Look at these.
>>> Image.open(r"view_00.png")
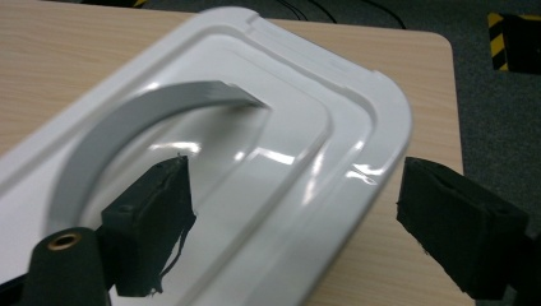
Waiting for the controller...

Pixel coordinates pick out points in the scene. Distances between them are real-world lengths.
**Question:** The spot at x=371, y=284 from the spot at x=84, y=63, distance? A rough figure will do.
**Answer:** about 17 inches

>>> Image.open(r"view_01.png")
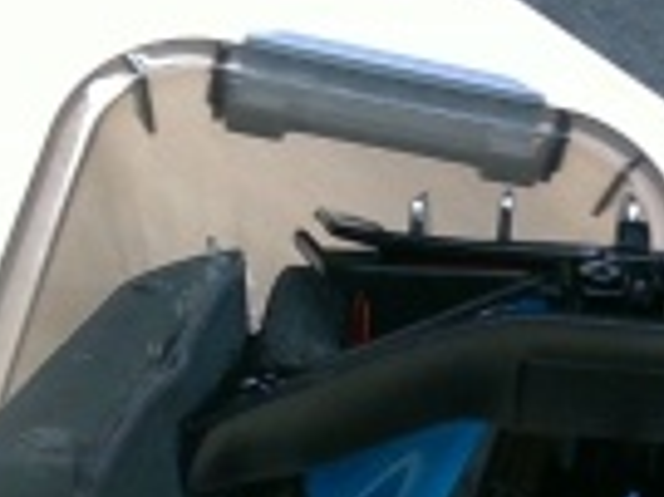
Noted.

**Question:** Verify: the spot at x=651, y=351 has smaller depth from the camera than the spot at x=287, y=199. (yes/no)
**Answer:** yes

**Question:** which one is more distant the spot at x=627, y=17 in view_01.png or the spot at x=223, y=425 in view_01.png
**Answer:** the spot at x=627, y=17 in view_01.png

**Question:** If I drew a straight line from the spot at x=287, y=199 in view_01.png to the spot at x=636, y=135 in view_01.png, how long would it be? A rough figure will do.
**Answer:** about 7 inches

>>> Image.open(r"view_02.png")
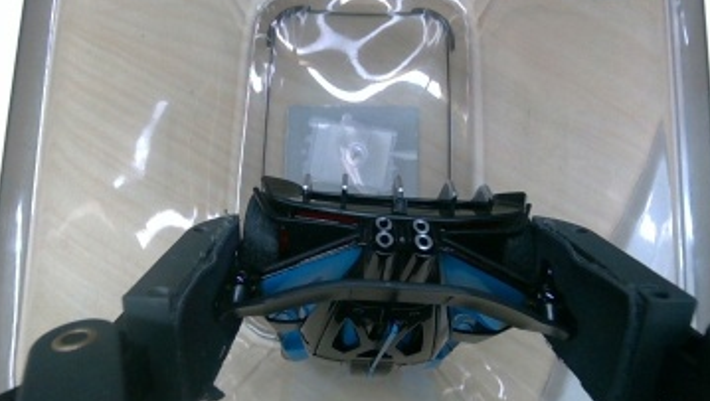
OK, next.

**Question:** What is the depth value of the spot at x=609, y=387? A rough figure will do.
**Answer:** about 3 inches

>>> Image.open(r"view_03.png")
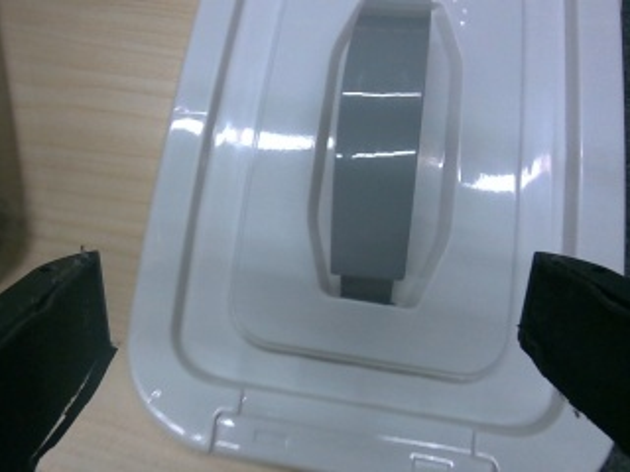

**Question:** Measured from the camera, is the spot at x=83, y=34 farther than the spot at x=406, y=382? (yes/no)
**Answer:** yes

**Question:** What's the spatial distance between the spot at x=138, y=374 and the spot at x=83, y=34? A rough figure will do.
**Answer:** about 6 inches

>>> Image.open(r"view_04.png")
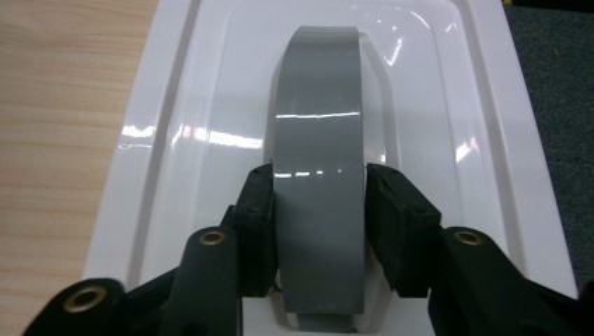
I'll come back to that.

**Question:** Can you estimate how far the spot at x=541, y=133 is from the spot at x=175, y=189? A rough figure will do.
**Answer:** about 40 inches

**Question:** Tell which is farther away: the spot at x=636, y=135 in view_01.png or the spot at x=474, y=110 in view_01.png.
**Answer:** the spot at x=636, y=135 in view_01.png

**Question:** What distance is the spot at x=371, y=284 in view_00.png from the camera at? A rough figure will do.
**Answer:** about 9 inches

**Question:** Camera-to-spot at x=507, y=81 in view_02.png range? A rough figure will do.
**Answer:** about 9 inches

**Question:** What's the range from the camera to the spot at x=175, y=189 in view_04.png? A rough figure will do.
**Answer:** about 5 inches

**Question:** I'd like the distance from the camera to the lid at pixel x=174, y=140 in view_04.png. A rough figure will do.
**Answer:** about 5 inches

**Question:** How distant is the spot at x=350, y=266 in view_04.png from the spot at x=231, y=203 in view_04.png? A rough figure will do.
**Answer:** about 2 inches

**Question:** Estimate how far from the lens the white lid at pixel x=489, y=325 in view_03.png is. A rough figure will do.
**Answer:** about 6 inches

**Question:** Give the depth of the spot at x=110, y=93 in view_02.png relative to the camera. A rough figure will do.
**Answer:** about 9 inches

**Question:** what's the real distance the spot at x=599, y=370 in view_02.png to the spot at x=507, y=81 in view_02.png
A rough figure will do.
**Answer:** about 8 inches

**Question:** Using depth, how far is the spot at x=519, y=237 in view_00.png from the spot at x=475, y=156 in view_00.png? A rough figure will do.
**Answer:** about 42 inches

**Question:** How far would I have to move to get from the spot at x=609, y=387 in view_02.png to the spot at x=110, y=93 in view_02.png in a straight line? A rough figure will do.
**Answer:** about 10 inches

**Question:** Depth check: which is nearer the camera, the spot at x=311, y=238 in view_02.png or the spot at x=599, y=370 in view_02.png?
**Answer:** the spot at x=599, y=370 in view_02.png

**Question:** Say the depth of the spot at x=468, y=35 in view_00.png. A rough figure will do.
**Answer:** about 46 inches

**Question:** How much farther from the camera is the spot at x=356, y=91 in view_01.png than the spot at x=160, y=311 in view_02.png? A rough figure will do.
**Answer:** 9 inches

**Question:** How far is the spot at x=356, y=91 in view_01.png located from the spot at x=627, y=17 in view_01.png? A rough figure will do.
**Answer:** about 42 inches

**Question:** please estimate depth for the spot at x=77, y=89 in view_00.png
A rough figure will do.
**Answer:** about 14 inches

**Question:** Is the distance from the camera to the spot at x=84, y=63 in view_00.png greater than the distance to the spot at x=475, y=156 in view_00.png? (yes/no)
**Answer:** no

